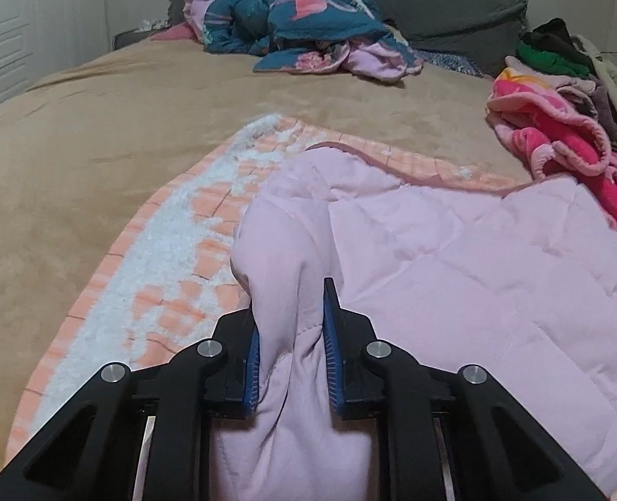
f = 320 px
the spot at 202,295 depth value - 24 centimetres
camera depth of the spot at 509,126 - 62 centimetres
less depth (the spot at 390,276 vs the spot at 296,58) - the spot at 390,276
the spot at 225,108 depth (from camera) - 54 centimetres
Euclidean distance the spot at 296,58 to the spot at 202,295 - 79 centimetres
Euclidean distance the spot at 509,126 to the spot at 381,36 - 45 centimetres
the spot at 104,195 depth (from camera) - 32 centimetres
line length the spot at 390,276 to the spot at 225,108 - 51 centimetres
